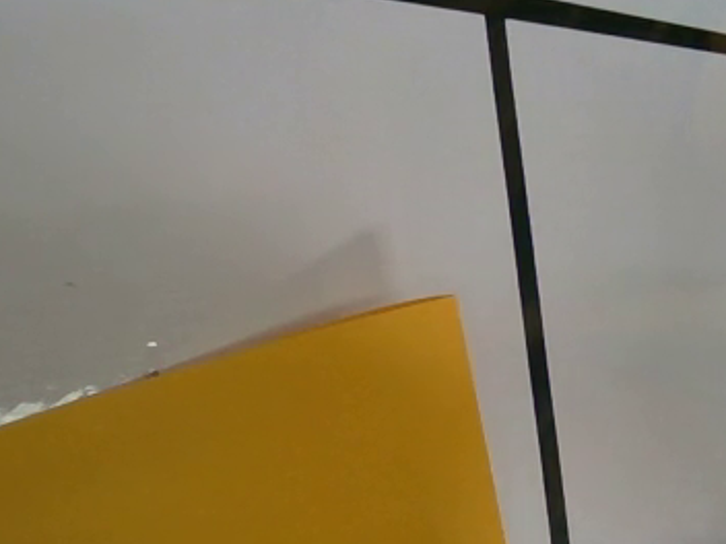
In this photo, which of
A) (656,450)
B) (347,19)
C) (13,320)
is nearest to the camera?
(13,320)

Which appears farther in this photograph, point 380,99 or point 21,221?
point 380,99

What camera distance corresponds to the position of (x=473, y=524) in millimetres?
101

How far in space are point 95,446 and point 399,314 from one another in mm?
38

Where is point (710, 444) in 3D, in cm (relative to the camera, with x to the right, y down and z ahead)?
(6.2, 3.1, 13.8)

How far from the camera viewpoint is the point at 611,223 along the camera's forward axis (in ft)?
0.414

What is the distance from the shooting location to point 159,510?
79mm

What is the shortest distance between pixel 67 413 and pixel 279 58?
4.4cm

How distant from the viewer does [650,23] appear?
0.138 metres

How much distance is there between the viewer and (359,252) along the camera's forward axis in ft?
0.318

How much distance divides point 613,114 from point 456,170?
3.7cm

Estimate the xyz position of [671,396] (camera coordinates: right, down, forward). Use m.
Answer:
(0.052, 0.021, 0.132)

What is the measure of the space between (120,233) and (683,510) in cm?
10.3

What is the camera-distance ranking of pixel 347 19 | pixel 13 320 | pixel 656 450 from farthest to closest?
pixel 656 450 > pixel 347 19 > pixel 13 320

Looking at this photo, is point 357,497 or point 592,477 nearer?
point 357,497

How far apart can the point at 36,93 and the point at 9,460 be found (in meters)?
0.033

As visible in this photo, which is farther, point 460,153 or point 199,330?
point 460,153

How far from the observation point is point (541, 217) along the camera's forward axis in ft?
0.383

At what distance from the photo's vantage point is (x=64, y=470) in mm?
75

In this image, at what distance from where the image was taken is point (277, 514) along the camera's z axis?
0.086 metres

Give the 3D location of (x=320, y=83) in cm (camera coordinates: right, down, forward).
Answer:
(-0.5, -2.1, 9.6)

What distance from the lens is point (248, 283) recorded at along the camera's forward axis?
8.8 cm

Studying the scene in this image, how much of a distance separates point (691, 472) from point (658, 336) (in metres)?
0.025
